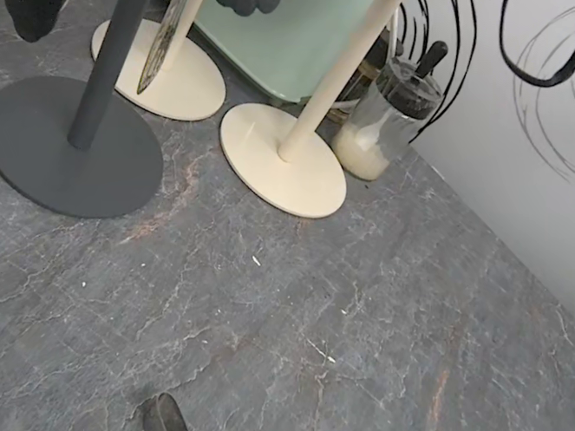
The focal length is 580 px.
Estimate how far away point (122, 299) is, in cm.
38.5
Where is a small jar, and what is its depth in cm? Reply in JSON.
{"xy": [400, 101], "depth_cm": 56.2}
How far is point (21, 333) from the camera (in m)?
0.338
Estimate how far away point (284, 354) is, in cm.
41.7
